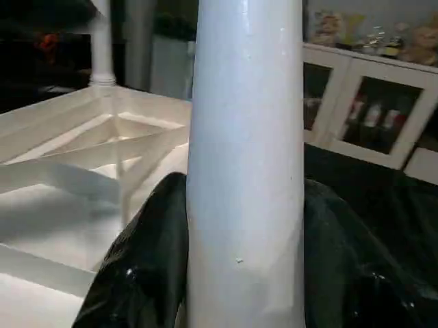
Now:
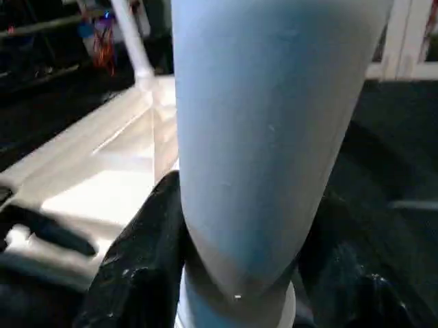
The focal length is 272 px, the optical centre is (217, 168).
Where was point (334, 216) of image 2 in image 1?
on the gripper
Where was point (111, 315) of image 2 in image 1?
on the gripper
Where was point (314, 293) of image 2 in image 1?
on the gripper
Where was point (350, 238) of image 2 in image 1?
on the gripper
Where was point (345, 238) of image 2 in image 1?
on the gripper
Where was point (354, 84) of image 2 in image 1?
on the gripper
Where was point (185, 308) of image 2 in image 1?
out of view
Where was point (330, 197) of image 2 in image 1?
on the gripper
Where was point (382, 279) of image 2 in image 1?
on the gripper
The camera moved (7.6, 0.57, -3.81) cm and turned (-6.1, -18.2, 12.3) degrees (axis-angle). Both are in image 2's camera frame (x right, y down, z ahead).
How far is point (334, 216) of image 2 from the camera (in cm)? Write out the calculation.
Same point in image 1: it moves with the camera, so can't triangulate
Depth by eye ≈ 7.0 cm
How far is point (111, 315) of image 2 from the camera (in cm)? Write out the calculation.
Same point in image 1: it moves with the camera, so can't triangulate
Depth by eye ≈ 4.7 cm
